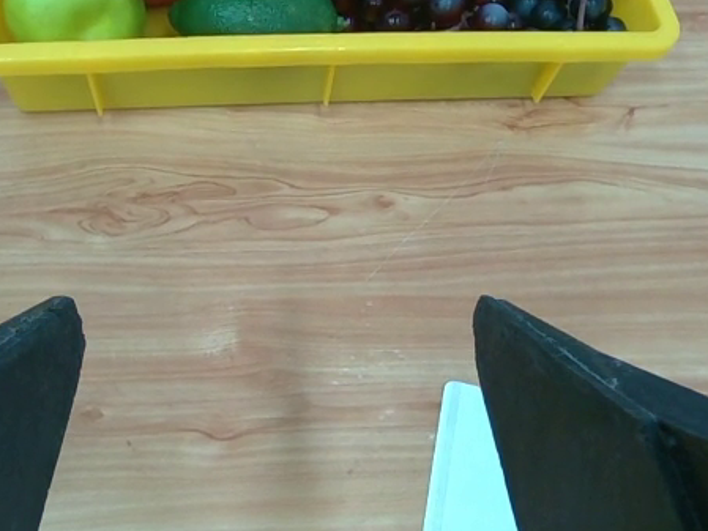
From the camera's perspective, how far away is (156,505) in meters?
0.29

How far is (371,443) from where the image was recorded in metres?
0.32

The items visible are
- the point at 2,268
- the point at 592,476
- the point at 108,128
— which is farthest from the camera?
the point at 108,128

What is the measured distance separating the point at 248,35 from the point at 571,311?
0.22m

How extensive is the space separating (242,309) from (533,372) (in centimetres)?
23.1

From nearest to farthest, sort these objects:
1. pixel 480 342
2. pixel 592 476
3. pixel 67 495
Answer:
1. pixel 592 476
2. pixel 480 342
3. pixel 67 495

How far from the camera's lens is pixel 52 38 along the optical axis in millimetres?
316

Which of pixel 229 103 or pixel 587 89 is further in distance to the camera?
pixel 587 89

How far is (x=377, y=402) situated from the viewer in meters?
0.33

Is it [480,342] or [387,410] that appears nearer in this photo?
[480,342]

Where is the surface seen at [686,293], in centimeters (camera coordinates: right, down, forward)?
(17.4, 1.4, 37.8)

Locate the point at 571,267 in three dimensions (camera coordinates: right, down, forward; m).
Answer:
(0.114, 0.000, 0.374)

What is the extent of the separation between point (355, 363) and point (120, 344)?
0.371ft

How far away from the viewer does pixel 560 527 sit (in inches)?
4.29

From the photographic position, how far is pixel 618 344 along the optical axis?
1.181ft

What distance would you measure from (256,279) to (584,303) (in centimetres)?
17.0

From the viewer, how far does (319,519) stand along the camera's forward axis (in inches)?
11.85

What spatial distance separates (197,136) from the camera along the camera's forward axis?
368 mm

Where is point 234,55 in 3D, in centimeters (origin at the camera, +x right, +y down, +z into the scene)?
(-5.9, -10.2, 32.1)

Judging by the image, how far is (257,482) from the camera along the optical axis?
30.3cm

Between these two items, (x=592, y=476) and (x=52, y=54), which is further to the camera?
(x=52, y=54)

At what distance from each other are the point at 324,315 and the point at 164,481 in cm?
10.7

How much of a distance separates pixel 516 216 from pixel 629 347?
8.7 cm
